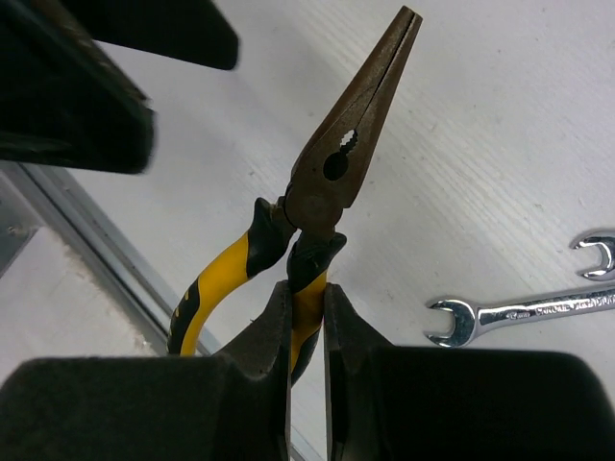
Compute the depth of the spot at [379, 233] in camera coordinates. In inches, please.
9.5 in
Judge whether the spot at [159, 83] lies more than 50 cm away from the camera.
no
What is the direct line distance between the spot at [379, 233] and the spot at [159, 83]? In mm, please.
189 mm
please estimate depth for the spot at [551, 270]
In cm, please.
22.1 cm
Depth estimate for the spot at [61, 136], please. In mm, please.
65 mm
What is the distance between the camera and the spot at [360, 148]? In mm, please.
114 mm
